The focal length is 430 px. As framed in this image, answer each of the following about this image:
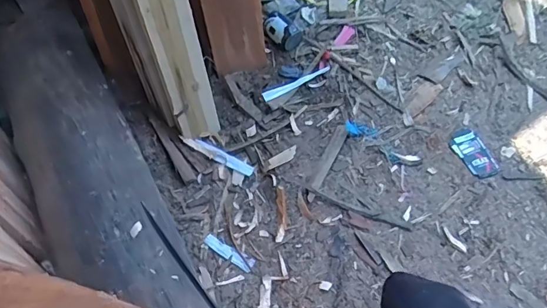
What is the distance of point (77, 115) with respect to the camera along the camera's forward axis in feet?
2.642

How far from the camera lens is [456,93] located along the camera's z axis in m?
1.005

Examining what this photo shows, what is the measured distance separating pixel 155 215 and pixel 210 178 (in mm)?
179

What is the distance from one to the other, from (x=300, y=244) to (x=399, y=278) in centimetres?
31.9

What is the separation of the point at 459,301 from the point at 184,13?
0.594 m

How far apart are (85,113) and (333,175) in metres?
0.495

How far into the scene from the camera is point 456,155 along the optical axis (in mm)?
925

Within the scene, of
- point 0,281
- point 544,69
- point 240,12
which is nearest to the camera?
point 0,281

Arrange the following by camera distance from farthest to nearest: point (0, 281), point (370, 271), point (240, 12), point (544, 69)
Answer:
point (544, 69) > point (240, 12) > point (370, 271) > point (0, 281)

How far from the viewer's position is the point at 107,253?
2.258 ft

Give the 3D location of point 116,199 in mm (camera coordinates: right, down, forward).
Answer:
(-262, 76, 722)

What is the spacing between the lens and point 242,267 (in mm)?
791

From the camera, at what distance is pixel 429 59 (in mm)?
1052

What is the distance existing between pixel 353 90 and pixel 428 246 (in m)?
0.383

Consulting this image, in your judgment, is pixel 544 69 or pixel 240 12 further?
pixel 544 69

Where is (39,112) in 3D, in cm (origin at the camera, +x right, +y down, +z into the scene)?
(-44.3, -7.8, 82.3)

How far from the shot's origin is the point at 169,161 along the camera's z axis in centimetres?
88.3

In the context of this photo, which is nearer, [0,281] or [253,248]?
[0,281]

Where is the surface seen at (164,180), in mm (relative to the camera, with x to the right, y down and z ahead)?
(-217, 53, 859)

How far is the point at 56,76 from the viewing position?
84.6 centimetres

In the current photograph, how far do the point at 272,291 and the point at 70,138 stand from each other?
45.7 cm

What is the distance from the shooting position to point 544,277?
0.803 meters

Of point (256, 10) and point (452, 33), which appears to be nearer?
point (256, 10)
